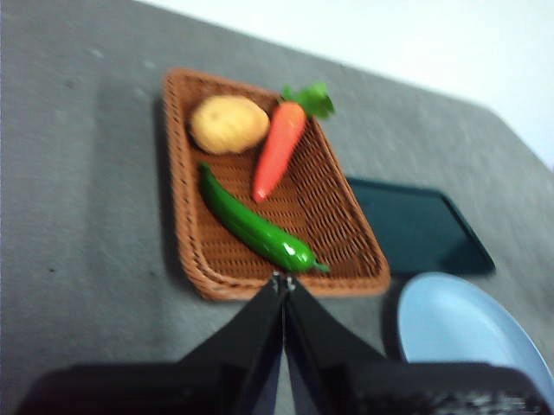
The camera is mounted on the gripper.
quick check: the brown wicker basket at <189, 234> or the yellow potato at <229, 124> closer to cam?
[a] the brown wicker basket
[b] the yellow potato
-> [a]
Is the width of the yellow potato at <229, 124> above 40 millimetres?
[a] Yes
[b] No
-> [a]
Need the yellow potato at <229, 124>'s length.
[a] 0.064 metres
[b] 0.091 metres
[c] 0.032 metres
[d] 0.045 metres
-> [b]
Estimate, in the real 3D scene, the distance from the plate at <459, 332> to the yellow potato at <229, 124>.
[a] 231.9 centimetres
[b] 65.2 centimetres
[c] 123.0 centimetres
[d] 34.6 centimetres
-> [d]
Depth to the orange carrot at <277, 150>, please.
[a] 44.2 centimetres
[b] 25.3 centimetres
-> [a]
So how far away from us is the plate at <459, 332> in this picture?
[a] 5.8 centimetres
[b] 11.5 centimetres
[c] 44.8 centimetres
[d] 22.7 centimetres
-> [c]
